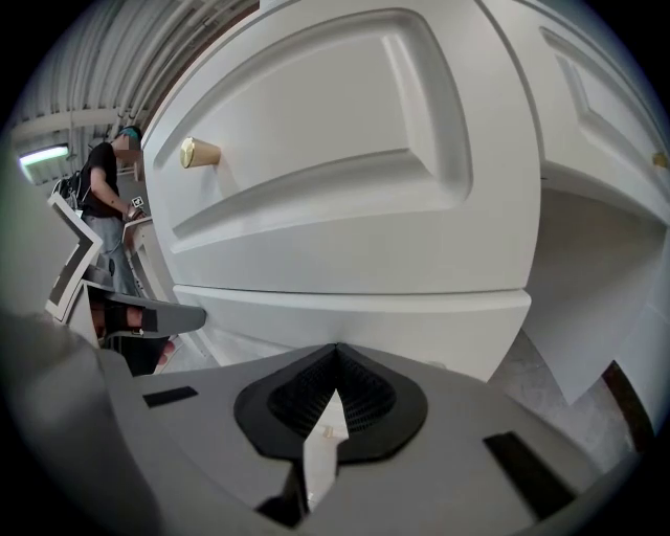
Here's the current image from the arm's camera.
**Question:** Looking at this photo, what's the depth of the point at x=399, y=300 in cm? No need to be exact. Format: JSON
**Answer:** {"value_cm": 9}

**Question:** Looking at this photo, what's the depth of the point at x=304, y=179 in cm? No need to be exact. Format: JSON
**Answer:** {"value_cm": 8}

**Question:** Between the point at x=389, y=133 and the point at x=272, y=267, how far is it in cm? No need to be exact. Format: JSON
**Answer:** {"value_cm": 10}

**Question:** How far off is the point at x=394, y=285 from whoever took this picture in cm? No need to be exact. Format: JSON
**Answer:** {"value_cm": 9}

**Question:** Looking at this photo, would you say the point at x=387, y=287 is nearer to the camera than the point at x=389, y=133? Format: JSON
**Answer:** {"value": false}

